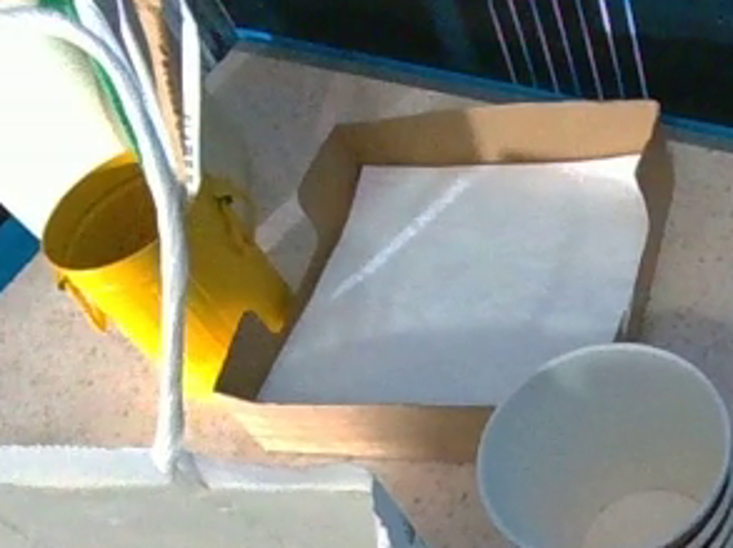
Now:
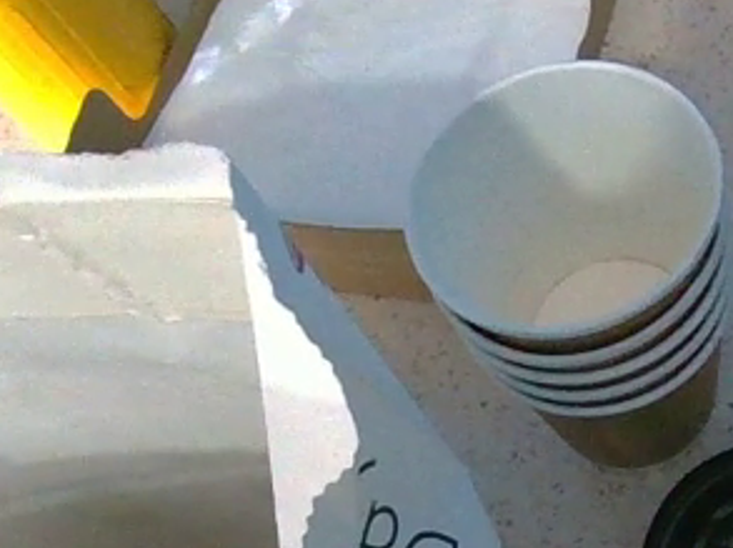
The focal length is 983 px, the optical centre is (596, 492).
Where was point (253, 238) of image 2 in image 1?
[384, 529]
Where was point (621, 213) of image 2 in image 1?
[656, 454]
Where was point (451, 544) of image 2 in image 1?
out of view
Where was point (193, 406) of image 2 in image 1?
out of view
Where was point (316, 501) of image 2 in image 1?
out of view
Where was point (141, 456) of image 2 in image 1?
out of view
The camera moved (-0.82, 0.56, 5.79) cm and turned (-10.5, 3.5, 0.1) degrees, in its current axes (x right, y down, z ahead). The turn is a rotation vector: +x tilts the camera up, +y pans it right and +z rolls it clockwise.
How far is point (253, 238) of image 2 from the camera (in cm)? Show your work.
In image 1: (384, 529)
Lens distortion: small
Corrected for the turn = (384, 529) rotated by (10.5, -3.5, -0.1) degrees = (318, 347)
Disparity in y = 347 − 238 = 109 px
Pixels from centre = 347 − 492 = -145 px
Depth = (focal length × move down − pixels from centre × move ahead) ÷ disparity = (983 × 0.56 − (-145) × 5.79) ÷ 109 = (550.48 − (-839.55)) ÷ 109 = 1390.03 ÷ 109 = 12.8 cm
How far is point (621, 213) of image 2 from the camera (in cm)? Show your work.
In image 1: (656, 454)
Lens distortion: small
Corrected for the turn = (656, 454) rotated by (10.5, -3.5, -0.1) degrees = (596, 270)
Disparity in y = 270 − 213 = 57 px
Pixels from centre = 270 − 492 = -222 px
Depth = (focal length × move down − pixels from centre × move ahead) ÷ disparity = (983 × 0.56 − (-222) × 5.79) ÷ 57 = (550.48 − (-1285.38)) ÷ 57 = 1835.86 ÷ 57 = 32.2 cm
